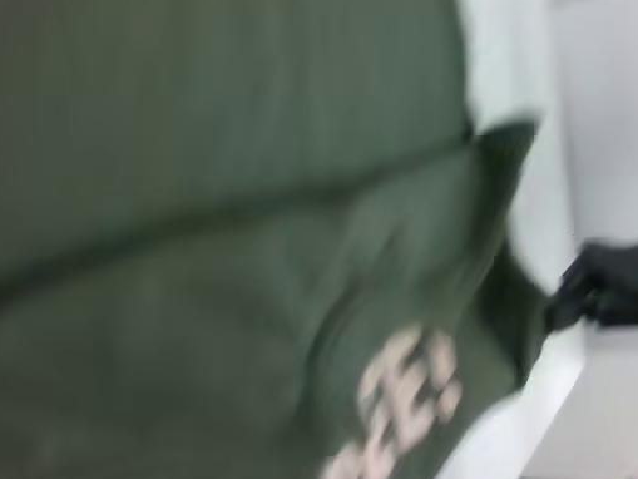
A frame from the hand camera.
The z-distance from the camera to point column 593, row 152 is thirty-five inches.
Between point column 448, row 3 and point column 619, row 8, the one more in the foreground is point column 448, row 3.
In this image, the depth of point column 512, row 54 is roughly twenty-six inches.
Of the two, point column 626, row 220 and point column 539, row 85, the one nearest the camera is point column 539, row 85.
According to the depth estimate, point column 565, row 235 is thirty-two inches from the camera.
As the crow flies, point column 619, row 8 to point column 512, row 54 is ten inches.
